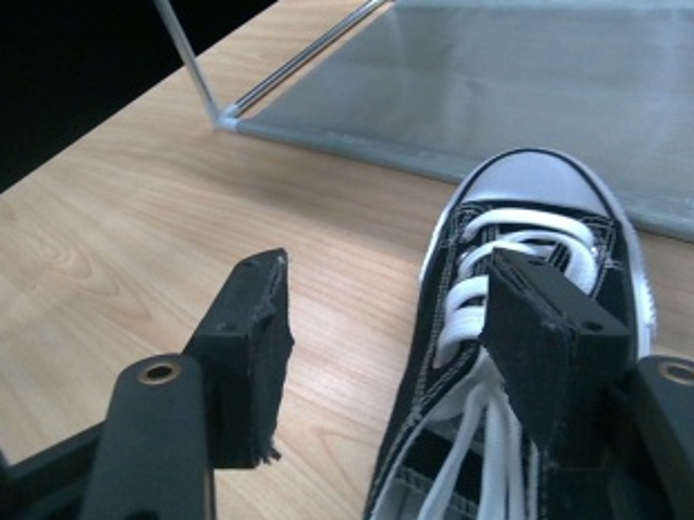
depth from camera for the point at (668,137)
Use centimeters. approximately 27.2 centimeters
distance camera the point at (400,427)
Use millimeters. approximately 132 millimeters
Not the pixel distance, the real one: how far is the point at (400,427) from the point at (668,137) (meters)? approximately 0.246 meters
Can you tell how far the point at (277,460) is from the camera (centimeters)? approximately 21.0 centimeters
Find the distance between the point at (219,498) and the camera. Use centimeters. approximately 20.6 centimeters
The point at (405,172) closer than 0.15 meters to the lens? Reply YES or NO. NO
